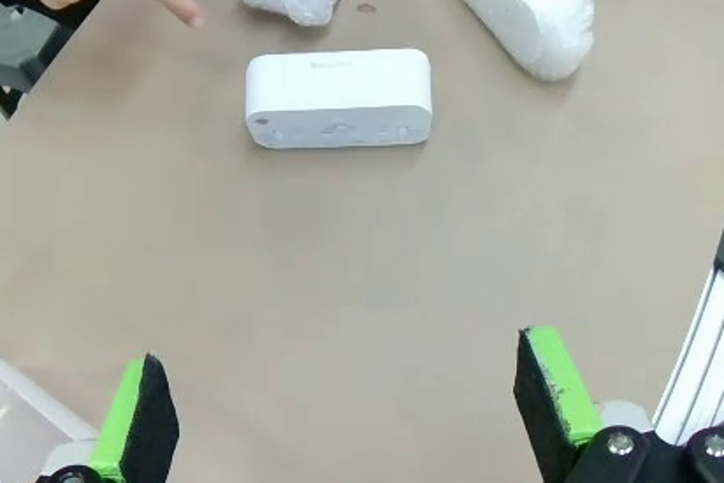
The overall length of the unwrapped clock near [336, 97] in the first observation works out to 0.129 meters.
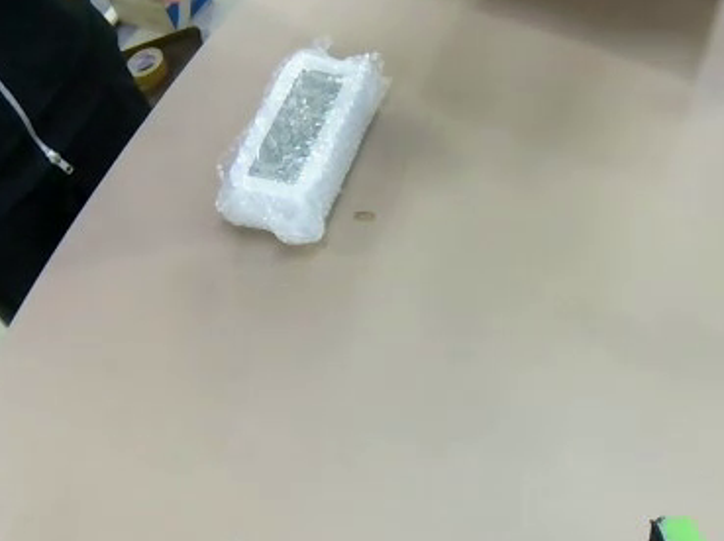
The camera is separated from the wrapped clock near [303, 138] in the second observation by 0.517 meters.
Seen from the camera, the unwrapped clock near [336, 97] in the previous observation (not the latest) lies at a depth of 0.437 meters.
